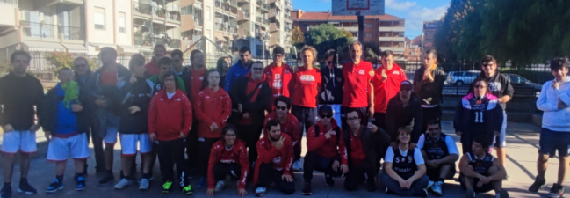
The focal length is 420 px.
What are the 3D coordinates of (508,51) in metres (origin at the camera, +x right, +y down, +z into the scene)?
(6.16, -1.31, 11.63)

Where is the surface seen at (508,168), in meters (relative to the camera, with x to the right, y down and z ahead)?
(3.43, 1.06, 6.46)

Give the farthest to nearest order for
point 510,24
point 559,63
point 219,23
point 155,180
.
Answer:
1. point 219,23
2. point 510,24
3. point 155,180
4. point 559,63

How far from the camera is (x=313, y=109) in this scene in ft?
20.4

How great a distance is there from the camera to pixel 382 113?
6205 mm

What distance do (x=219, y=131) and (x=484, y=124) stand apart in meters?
3.45

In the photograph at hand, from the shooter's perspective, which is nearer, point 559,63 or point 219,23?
point 559,63

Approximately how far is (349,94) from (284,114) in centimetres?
101

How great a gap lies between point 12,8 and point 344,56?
1742 cm

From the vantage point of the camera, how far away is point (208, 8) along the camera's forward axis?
4149 cm

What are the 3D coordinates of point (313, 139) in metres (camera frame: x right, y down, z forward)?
(0.37, 0.52, 5.43)

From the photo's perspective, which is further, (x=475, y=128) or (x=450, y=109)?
(x=450, y=109)

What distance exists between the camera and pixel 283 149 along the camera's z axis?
5437 mm

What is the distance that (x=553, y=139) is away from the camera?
5.09m

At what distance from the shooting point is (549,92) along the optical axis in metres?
5.16

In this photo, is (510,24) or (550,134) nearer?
(550,134)

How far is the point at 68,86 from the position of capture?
554cm

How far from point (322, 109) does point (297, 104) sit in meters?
0.86

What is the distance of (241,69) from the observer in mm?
6347

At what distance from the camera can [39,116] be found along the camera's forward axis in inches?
210

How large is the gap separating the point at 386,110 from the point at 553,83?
206 centimetres

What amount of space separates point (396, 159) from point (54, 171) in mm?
5117

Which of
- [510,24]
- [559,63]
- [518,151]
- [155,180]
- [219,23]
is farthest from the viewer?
[219,23]
